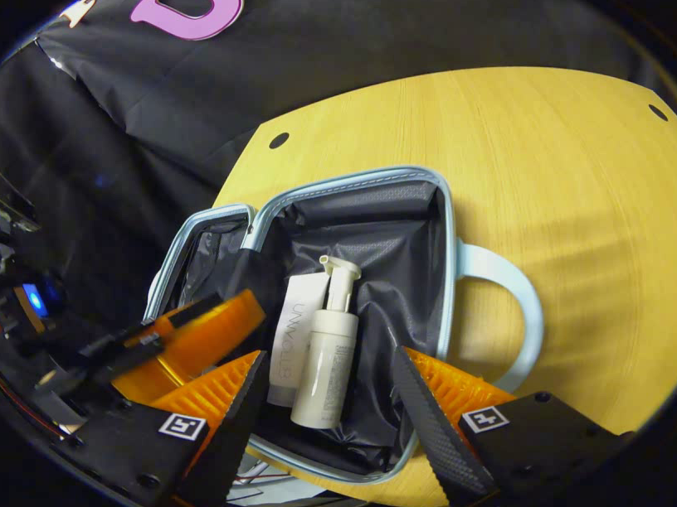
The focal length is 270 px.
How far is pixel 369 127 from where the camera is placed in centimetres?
43.8

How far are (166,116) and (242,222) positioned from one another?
0.672m

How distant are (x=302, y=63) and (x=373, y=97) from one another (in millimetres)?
202

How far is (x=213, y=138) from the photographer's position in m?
0.754

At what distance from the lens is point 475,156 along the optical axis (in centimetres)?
29.7

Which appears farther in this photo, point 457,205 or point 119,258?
point 119,258

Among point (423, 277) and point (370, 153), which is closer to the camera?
point (423, 277)

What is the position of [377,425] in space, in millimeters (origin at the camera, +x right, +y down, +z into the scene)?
(38, 184, 198)

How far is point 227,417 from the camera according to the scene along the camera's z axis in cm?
7.6

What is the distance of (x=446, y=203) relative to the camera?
0.198m

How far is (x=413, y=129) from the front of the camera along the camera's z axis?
0.380m

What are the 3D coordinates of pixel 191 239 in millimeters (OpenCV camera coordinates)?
(-284, -31, 455)

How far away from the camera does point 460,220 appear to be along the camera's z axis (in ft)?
0.884

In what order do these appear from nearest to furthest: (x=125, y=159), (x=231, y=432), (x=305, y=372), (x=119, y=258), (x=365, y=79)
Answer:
(x=231, y=432)
(x=305, y=372)
(x=365, y=79)
(x=125, y=159)
(x=119, y=258)

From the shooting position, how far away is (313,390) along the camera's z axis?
20.8cm

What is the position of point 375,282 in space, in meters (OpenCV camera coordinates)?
(0.039, 0.034, 0.275)

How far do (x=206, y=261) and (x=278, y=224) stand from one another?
0.181 m

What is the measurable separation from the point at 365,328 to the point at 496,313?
13.0 cm

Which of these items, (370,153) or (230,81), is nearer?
(370,153)

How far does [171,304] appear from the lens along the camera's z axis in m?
0.409

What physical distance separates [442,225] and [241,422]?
0.668 feet

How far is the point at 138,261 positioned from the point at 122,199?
289mm

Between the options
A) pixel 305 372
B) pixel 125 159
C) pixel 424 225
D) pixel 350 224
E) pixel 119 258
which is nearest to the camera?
pixel 305 372
